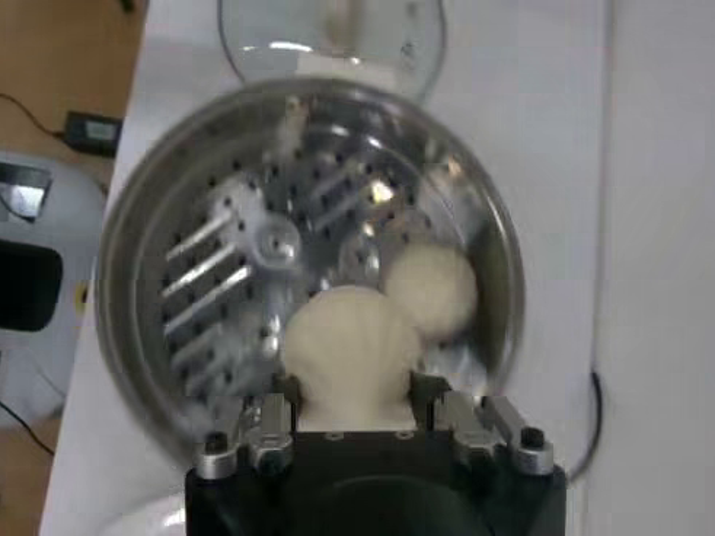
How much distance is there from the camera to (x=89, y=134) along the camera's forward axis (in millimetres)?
1204

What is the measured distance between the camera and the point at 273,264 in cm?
39.4

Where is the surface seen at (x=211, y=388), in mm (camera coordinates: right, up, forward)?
(-115, -94, 371)

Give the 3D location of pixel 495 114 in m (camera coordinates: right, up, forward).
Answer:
(0.173, 0.193, 0.613)

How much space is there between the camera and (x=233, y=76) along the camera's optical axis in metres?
0.564

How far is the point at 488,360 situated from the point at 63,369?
36.74 inches

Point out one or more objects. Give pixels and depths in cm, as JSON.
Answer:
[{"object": "bun", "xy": [350, 351], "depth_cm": 23.5}]

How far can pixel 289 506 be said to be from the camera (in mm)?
130

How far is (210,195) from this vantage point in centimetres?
39.3

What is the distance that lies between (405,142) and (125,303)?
0.245 metres

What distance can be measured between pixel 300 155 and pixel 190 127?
4.29 inches

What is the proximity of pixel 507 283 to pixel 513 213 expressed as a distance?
267 mm

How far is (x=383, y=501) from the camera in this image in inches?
5.11

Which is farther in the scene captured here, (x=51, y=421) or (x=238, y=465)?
(x=51, y=421)

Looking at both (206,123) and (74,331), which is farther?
(74,331)

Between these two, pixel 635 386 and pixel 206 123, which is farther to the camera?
pixel 635 386

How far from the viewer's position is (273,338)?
385 mm

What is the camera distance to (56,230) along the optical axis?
3.188ft
